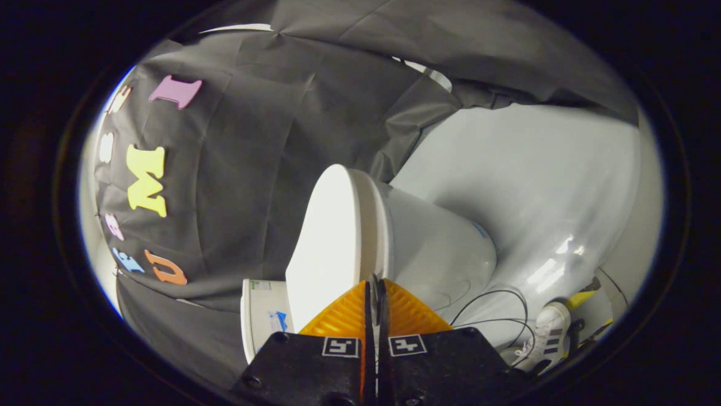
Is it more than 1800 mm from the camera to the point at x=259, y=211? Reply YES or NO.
NO
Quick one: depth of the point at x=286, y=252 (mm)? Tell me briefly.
The range from the camera to the point at x=286, y=252 is 1137 mm.
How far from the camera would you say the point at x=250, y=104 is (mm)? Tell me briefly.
From the lens, the point at x=250, y=104 is about 676 mm away.
